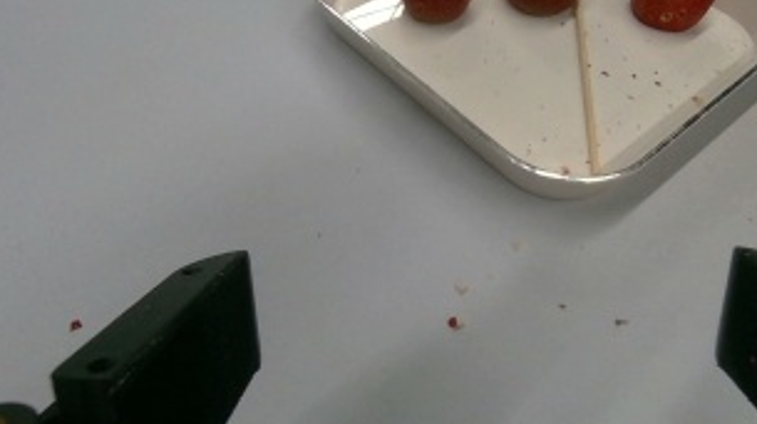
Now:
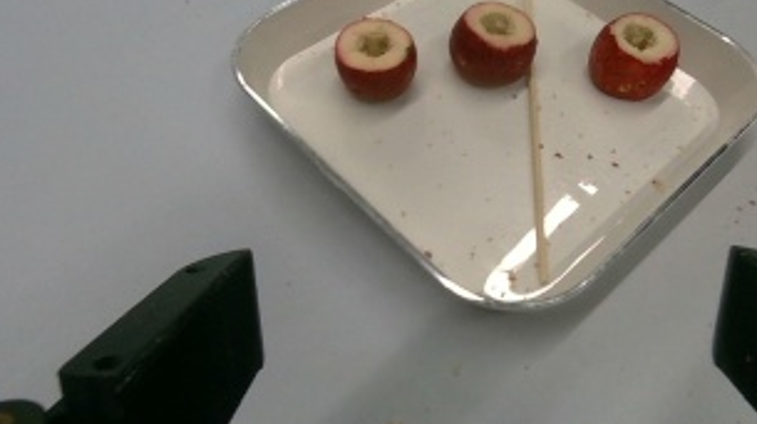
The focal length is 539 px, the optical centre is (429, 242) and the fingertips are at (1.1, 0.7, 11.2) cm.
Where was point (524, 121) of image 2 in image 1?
[573, 44]
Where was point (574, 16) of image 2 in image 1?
out of view
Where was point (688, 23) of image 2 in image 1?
out of view
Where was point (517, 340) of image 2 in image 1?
[572, 223]
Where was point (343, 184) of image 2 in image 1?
[414, 79]
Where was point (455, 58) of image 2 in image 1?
out of view
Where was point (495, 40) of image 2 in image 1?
out of view
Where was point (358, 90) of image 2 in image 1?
[420, 10]
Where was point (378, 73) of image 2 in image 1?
out of view
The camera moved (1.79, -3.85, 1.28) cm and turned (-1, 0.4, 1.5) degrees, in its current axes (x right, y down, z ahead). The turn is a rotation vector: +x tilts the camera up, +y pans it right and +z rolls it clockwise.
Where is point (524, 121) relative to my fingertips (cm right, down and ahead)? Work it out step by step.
Same point in image 1: (573, 44)
Lens distortion: small
With the camera's turn undone = (573, 44) rotated by (1, -0.4, -1.5) degrees = (565, 30)
Disparity in y = 30 - 121 = -91 px
Pixels from centre = 30 - 242 = -212 px
Depth = (focal length * move down - pixels from centre * move ahead) / disparity = (539 * (-3.85) - (-212) * 1.28) / (-91) = (-2075.15 - (-271.36)) / (-91) = -1803.79 / (-91) = 19.8 cm
Right of the camera = (x - centre x) * depth / focal length = (524 - 429) * 19.8 / 539 = 3.5 cm
Down from the camera = (y - centre y) * depth / focal length = (121 - 242) * 19.8 / 539 = -4.4 cm
Offset = (right, down, depth) - fingertips = (3.5, -4.4, 19.8) - (1.1, 0.7, 11.2) = (2.4, -5.1, 8.6) cm
If I closed now, would that point be between the fingertips? no
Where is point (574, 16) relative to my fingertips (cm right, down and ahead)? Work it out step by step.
Same point in image 1: out of view, so can't triangulate
Depth: about 22.7 cm
Right of the camera = (x - centre x) * depth / focal length = (574 - 429) * 22.7 / 539 = 6.1 cm
Down from the camera = (y - centre y) * depth / focal length = (16 - 242) * 22.7 / 539 = -9.5 cm
Offset = (right, down, depth) - fingertips = (6.1, -9.5, 22.7) - (1.1, 0.7, 11.2) = (5.0, -10.2, 11.5) cm
If I closed now, would that point be between the fingertips? no
